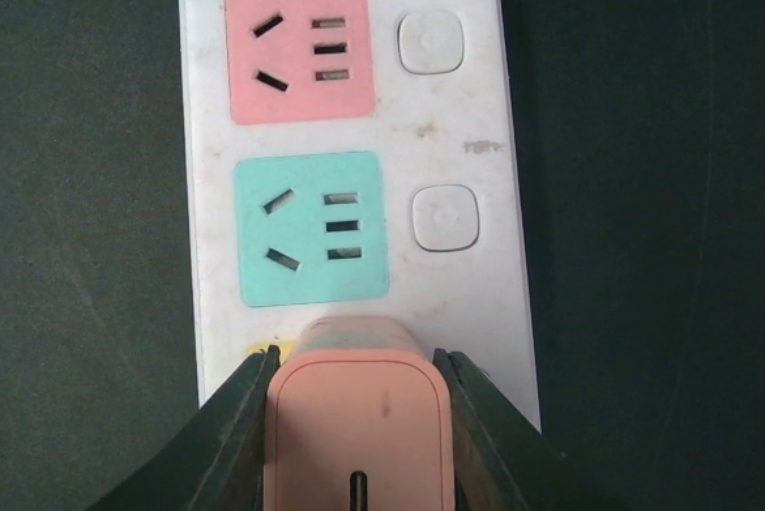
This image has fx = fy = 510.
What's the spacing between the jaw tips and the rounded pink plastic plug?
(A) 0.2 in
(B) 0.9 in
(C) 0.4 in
B
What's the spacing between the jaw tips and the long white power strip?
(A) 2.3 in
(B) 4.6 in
A
